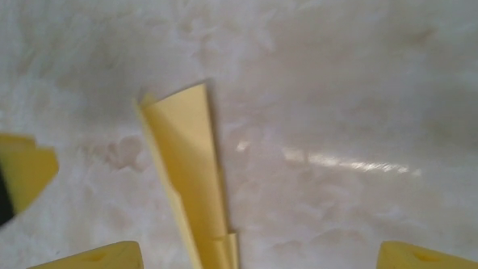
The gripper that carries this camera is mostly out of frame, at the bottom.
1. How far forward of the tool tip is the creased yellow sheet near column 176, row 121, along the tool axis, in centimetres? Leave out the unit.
14.0
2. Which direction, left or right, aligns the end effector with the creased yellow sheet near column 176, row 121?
left
